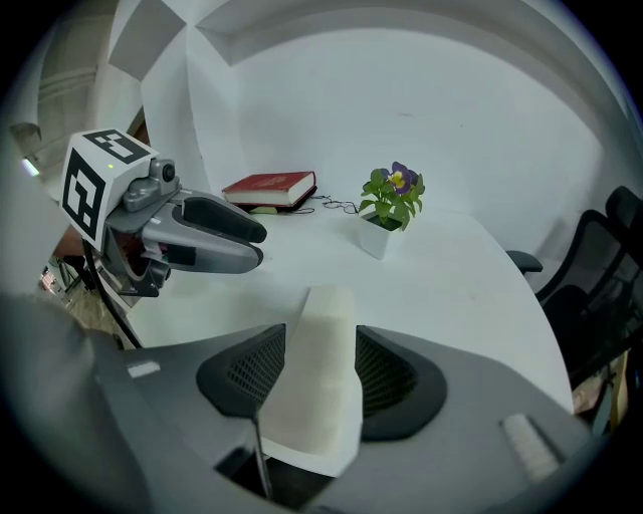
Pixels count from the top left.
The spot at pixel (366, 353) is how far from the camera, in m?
around 0.090 m
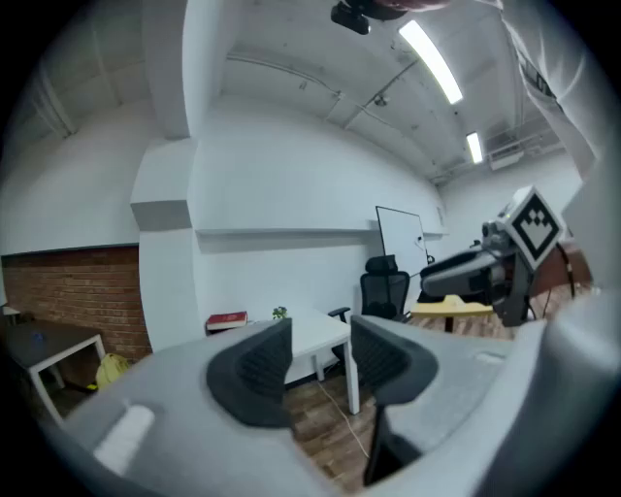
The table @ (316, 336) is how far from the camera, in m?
around 0.727 m
